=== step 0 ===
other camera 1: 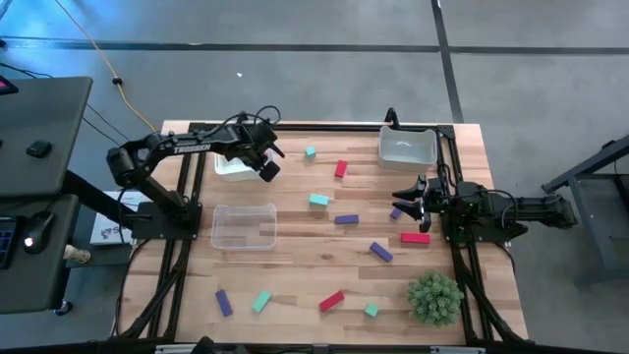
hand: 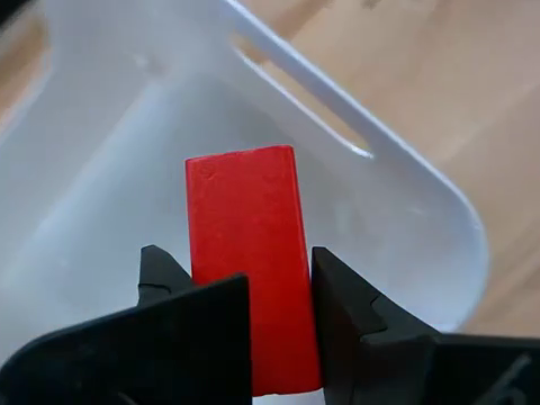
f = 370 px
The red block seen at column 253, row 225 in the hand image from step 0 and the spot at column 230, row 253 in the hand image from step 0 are 0.9 centimeters apart.
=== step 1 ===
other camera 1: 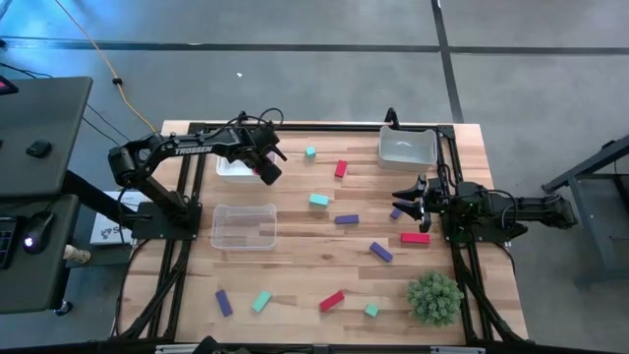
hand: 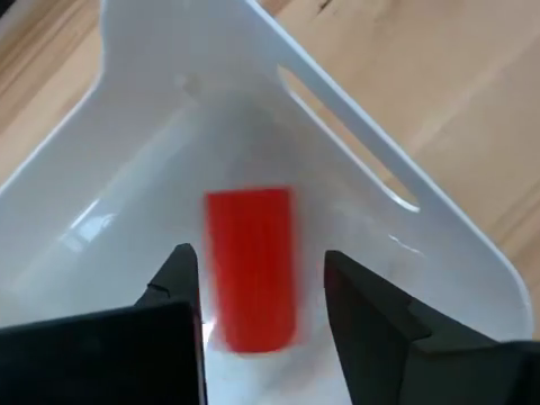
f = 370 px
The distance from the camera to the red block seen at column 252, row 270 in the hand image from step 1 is 14.5 centimeters.
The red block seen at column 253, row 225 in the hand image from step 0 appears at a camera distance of 9.2 centimeters.
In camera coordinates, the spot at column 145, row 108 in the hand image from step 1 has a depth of 16.6 centimeters.
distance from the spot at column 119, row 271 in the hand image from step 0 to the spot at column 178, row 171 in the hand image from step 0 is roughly 5.5 centimeters
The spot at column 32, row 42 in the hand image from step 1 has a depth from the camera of 16.8 centimeters.
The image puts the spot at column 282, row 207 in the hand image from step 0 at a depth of 9.3 centimeters.
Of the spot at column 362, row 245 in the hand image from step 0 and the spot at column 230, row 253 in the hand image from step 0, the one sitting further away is the spot at column 362, row 245 in the hand image from step 0.
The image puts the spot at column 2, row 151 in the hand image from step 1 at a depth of 17.1 centimeters.
